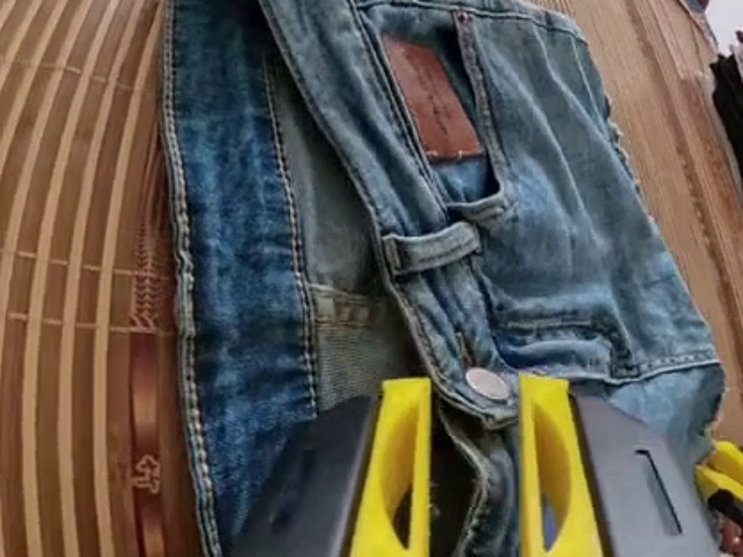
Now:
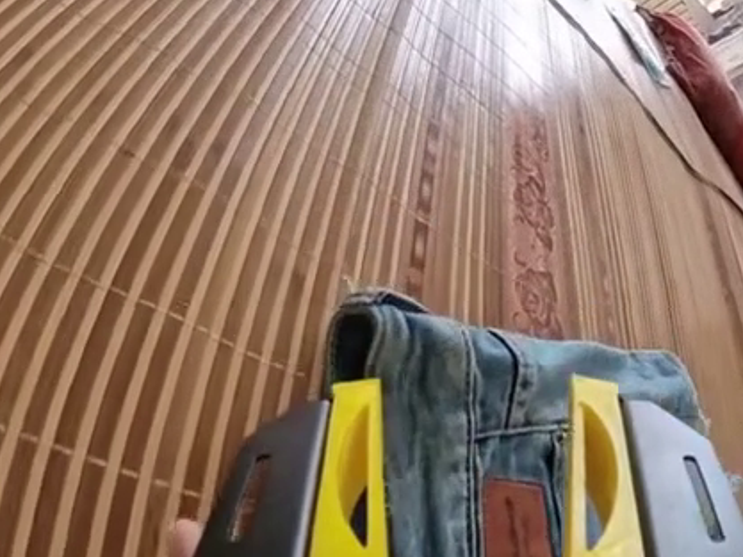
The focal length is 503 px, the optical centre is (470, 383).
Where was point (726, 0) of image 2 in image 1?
out of view
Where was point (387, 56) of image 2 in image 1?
out of view
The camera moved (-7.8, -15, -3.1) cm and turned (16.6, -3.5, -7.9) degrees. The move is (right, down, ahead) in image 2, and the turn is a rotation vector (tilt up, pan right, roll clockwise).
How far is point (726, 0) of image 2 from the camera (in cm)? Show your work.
In image 1: out of view, so can't triangulate
Estimated depth ≈ 342.6 cm
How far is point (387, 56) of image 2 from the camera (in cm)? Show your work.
In image 1: out of view, so can't triangulate
Estimated depth ≈ 37.9 cm
